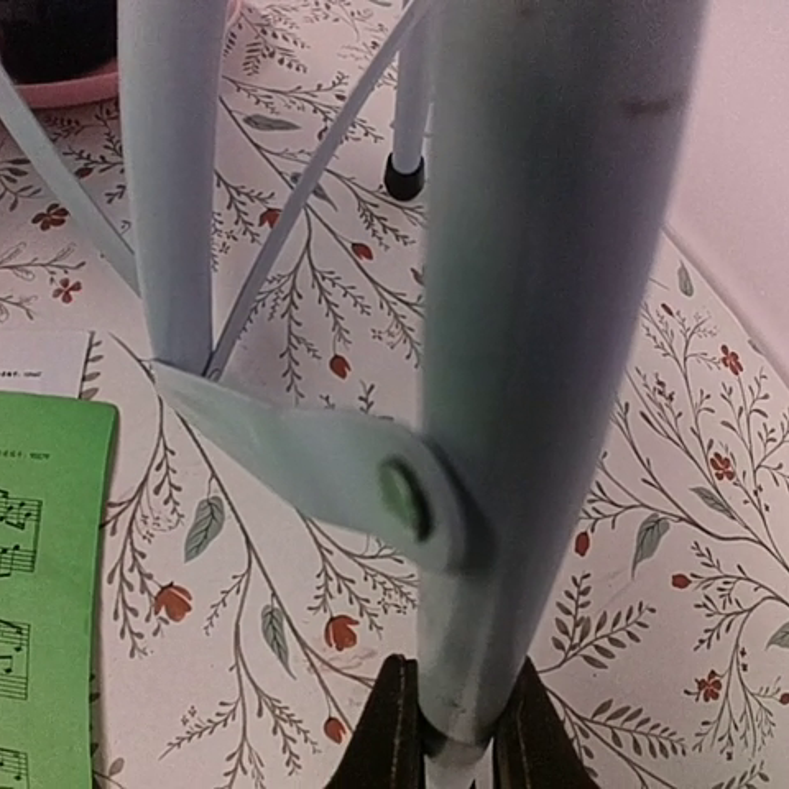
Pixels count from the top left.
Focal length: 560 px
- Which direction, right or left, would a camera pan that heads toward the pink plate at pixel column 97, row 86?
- Left.
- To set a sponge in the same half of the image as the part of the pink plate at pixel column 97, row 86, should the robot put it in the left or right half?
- Left.
